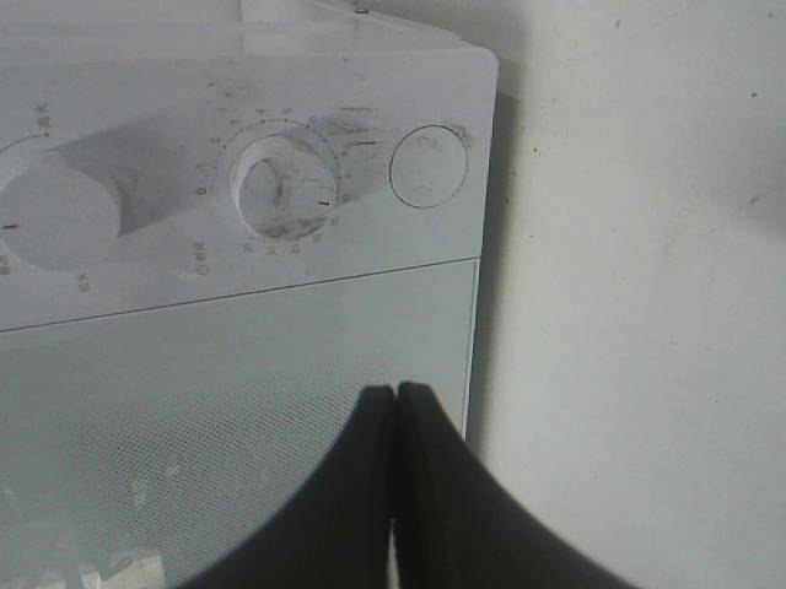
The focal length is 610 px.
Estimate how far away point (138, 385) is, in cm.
25.7
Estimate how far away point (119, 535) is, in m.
0.284
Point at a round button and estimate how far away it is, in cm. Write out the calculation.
Pixel: (430, 162)
Opposite edges: (429, 127), (429, 206)
Span in pixels = 206 − 127 = 79 px
Real span ≈ 3.4 cm
Distance = focal length × real span / span in pixels = 610 × 3.4 / 79 = 26.3 cm
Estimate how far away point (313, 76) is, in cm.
22.8
